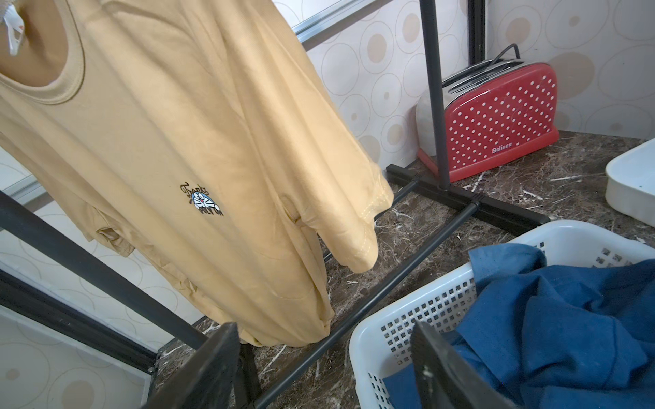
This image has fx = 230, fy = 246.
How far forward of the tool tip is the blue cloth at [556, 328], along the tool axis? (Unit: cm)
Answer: about 6.4 centimetres
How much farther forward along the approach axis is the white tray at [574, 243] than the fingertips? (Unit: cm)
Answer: about 18.2 centimetres
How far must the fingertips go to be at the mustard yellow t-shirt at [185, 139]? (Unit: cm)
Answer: about 18.3 centimetres
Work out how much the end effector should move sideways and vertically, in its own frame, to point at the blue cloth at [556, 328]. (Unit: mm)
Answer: 194 millimetres to the right, then 86 millimetres down
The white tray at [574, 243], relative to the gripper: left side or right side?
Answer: right
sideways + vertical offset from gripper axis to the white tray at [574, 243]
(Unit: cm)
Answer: 32.5 centimetres to the right, then 8.9 centimetres down
